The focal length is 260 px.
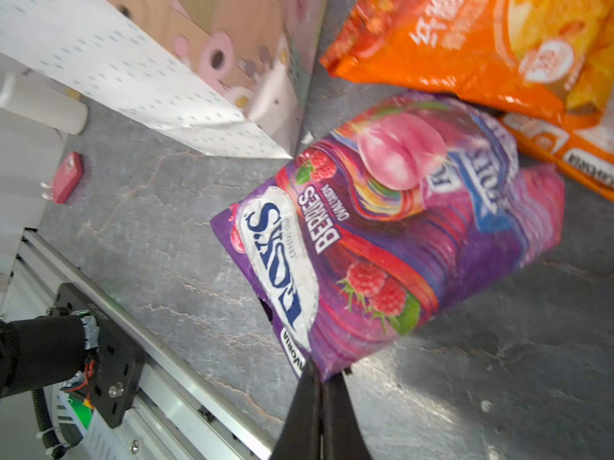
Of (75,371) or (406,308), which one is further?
(75,371)

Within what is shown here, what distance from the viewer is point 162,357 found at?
258mm

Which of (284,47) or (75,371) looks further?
(75,371)

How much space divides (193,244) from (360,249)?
0.708ft

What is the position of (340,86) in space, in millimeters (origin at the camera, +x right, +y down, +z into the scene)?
(27, -105, 198)

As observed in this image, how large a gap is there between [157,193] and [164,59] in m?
0.209

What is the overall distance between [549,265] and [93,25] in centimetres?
24.1

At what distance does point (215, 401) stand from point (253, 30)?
0.815 ft

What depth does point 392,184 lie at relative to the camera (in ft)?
0.324

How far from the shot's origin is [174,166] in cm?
29.7

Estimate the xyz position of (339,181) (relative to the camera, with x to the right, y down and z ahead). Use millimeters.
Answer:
(14, -19, 106)

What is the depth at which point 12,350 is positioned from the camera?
0.797ft

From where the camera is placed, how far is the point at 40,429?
0.327 metres

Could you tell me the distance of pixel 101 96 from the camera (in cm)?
18.4

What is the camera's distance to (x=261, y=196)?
11.8cm

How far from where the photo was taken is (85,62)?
6.01 inches
